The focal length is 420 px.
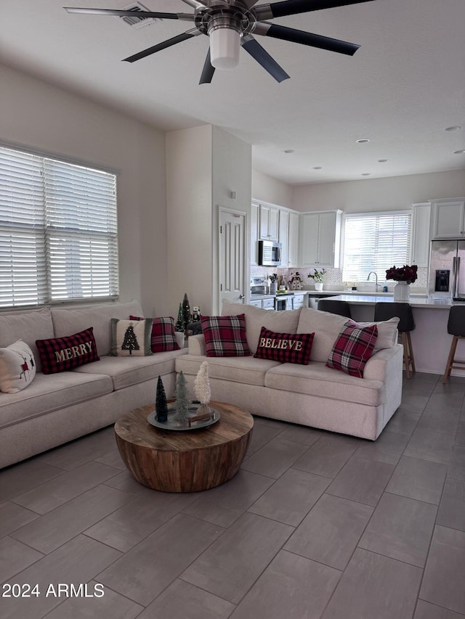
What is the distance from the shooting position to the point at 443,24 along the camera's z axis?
9.75 feet

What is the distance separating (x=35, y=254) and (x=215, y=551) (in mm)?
3230

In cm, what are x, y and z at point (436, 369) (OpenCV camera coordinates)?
(257, 75, 533)

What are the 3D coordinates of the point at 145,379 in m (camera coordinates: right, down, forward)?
(-0.80, 0.65, 3.91)

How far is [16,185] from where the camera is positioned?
3854 millimetres

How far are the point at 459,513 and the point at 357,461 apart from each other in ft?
2.40

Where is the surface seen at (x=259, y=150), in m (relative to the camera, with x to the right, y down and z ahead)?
(0.41, -2.40, 6.38)

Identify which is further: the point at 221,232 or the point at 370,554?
the point at 221,232

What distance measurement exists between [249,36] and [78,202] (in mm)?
2720

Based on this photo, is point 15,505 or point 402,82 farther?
point 402,82

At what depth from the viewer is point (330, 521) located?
7.30ft

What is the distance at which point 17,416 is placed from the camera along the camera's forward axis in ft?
9.21

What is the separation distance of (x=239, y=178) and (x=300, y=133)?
0.99 metres

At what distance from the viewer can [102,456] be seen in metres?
2.99

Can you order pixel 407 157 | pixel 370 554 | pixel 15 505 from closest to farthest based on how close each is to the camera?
pixel 370 554, pixel 15 505, pixel 407 157

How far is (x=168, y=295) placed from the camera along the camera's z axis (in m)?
5.79

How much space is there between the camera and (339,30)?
3117 millimetres

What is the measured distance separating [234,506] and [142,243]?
3698mm

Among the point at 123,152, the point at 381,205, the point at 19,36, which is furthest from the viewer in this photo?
the point at 381,205

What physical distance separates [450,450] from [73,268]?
384 centimetres

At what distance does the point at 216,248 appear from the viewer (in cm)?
550

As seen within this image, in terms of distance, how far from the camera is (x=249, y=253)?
6305mm
